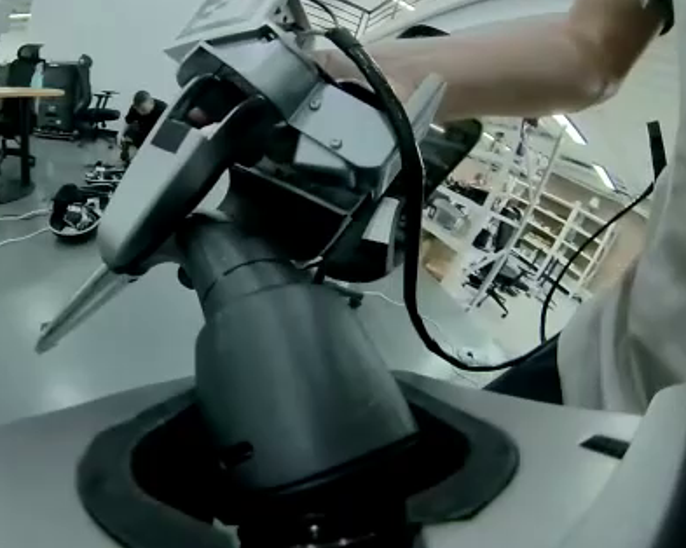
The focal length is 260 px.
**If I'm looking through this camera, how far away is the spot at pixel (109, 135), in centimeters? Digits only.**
258.5

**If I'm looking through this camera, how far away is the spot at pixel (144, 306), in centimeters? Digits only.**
95.2

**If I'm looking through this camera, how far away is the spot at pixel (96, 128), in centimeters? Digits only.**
237.0

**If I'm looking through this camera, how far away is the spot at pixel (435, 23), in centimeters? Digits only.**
239.0

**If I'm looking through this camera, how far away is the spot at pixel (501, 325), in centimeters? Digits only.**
277.4

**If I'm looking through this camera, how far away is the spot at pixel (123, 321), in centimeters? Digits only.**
84.0

